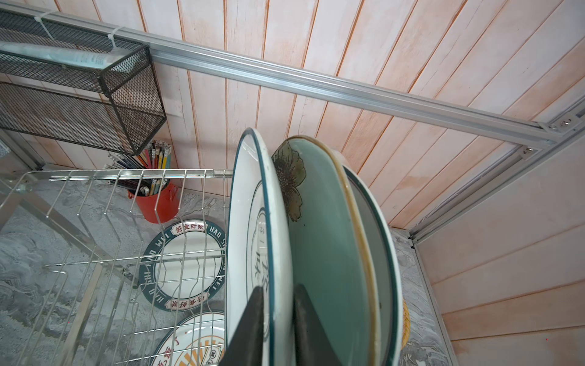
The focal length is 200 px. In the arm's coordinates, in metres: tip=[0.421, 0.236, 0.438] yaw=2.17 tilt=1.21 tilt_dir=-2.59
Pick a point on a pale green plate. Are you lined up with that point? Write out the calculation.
Pale green plate: pixel (315, 187)
Spot straight below the gripper: (276, 296)
Error right in the image ~ 0.021 m
Error up in the image ~ 0.052 m
Image right, in the arm's axes = (cos(yaw), sin(yaw)) = (cos(2.17), sin(2.17)) = (-0.564, 0.826)
Image up, in the arm's axes = (-sin(yaw), cos(yaw)) = (-0.826, -0.564)
Move = error right * image right + error up * image up = 0.021 * (-0.564, 0.826) + 0.052 * (-0.826, -0.564) = (-0.055, -0.012) m
Target = tip + move = (0.421, 0.236) + (-0.055, -0.012) = (0.366, 0.224) m
Length of the move = sqrt((-0.055)**2 + (-0.012)**2) = 0.056 m
Lined up (within 0.02 m)? 0.056 >= 0.02, so no
